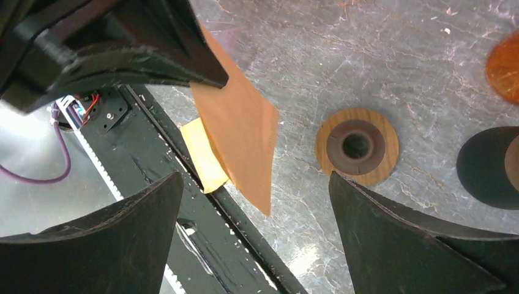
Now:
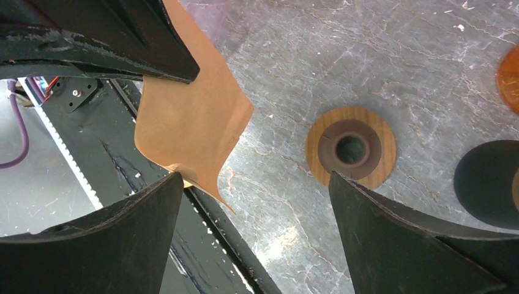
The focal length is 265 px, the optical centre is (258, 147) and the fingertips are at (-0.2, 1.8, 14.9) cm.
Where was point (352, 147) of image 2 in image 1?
[358, 144]
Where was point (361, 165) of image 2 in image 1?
[367, 160]
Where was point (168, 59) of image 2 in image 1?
[206, 68]
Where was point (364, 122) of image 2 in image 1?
[367, 121]
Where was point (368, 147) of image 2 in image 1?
[372, 142]
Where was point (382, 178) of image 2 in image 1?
[388, 171]
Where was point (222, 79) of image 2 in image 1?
[246, 87]
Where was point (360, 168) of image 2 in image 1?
[366, 163]
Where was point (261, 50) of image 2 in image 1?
[269, 66]
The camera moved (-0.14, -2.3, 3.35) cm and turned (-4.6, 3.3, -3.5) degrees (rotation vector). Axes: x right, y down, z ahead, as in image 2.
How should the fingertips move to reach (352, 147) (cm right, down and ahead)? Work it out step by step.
In image 1: (358, 144)
Lens distortion: small
Without the rotation = (358, 144) rotated by (4.6, -3.3, 3.5) degrees = (342, 128)
Shift in y = 128 - 147 = -19 px
Pixels from centre = 128 - 147 = -19 px
Depth = (focal length · move down - pixels from centre · move ahead) / shift = (265 · (-2.3) - (-19) · 3.35) / (-19) = (-609.5 - (-63.65)) / (-19) = -545.85 / (-19) = 28.7 cm
Right of the camera = (x - centre x) · depth / focal length = (352 - 258) · 28.7 / 265 = 10.2 cm
Down from the camera = (y - centre y) · depth / focal length = (147 - 147) · 28.7 / 265 = 0.0 cm
From the fingertips = (right, down, depth) - fingertips = (10.2, 0.0, 28.7) - (-0.2, 1.8, 14.9) = (10.4, -1.8, 13.8) cm
Between the fingers? no
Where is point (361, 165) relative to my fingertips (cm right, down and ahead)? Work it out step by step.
In image 1: (367, 160)
Lens distortion: small
Without the rotation = (367, 160) rotated by (4.6, -3.3, 3.5) degrees = (349, 145)
Shift in y = 145 - 165 = -20 px
Pixels from centre = 145 - 147 = -2 px
Depth = (focal length · move down - pixels from centre · move ahead) / shift = (265 · (-2.3) - (-2) · 3.35) / (-20) = (-609.5 - (-6.7)) / (-20) = -602.8 / (-20) = 30.1 cm
Right of the camera = (x - centre x) · depth / focal length = (361 - 258) · 30.1 / 265 = 11.7 cm
Down from the camera = (y - centre y) · depth / focal length = (165 - 147) · 30.1 / 265 = 2.0 cm
From the fingertips = (right, down, depth) - fingertips = (11.7, 2.0, 30.1) - (-0.2, 1.8, 14.9) = (11.9, 0.2, 15.2) cm
Between the fingers? no
